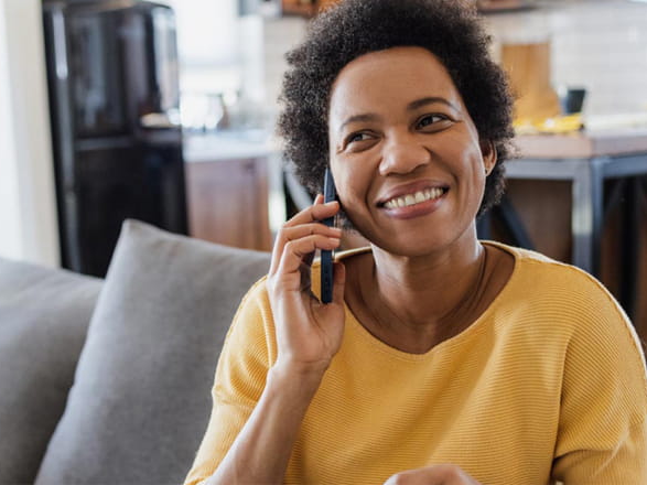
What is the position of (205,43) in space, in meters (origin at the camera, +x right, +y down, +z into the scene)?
(-0.71, -1.20, 5.54)

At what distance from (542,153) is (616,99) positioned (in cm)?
365

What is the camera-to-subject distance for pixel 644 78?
19.2 ft

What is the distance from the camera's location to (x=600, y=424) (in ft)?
3.50

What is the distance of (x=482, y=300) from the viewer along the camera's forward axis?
1.20 metres

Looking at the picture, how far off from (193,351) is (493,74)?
2.23ft

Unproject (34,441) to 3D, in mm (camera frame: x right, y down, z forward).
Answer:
(-564, 388, 1806)

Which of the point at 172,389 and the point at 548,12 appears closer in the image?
the point at 172,389

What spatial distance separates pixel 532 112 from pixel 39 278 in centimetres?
181

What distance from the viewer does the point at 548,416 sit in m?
1.10

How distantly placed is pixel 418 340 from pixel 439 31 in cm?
41

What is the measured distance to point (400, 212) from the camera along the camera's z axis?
1.15m

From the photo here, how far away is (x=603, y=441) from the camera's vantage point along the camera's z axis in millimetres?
1058

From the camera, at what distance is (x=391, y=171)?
1.15 metres

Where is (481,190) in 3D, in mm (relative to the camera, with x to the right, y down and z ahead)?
(205, -68, 1194)

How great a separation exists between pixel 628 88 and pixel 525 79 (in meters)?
3.07

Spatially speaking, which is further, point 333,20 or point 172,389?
point 172,389

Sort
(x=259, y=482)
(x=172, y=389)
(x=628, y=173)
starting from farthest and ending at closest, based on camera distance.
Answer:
(x=628, y=173) → (x=172, y=389) → (x=259, y=482)

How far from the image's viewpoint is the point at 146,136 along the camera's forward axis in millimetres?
4272

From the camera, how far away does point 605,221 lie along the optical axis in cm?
293

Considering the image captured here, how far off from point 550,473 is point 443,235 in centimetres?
32

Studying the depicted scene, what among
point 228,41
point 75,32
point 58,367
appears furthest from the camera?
point 228,41
